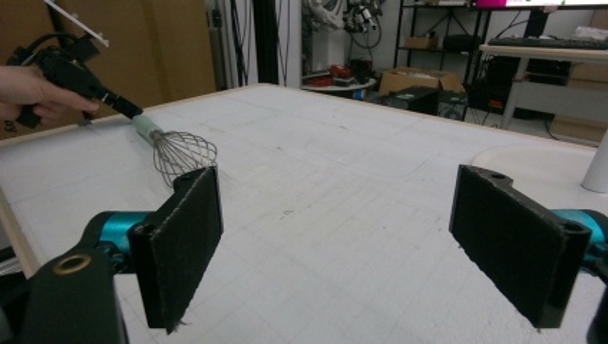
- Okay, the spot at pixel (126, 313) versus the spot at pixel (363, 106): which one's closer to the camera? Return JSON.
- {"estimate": "spot at pixel (126, 313)"}
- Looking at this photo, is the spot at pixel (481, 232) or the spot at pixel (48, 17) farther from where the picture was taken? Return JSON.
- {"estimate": "spot at pixel (48, 17)"}
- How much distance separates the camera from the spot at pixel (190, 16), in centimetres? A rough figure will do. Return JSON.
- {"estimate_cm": 186}
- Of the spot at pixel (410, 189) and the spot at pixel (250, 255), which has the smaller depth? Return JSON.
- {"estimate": "spot at pixel (250, 255)"}
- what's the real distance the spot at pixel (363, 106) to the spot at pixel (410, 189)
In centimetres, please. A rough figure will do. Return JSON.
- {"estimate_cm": 30}
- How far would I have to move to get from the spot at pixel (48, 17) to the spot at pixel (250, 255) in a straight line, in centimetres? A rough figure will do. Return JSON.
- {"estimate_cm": 190}
